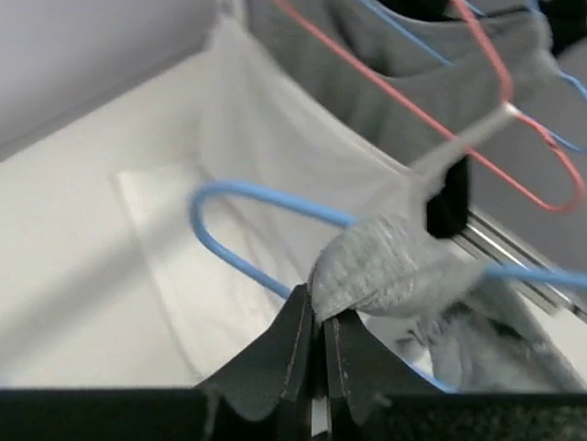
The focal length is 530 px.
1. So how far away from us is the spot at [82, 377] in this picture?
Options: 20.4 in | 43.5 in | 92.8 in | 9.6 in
20.4 in
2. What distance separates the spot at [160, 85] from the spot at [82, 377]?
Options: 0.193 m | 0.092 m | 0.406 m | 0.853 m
0.406 m
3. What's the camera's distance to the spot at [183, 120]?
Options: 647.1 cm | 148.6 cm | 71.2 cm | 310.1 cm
71.2 cm
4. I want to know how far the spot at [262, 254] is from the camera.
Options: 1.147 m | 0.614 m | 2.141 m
0.614 m
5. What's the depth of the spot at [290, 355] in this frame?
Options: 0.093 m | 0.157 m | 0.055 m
0.093 m
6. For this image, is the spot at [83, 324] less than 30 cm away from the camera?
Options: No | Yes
No
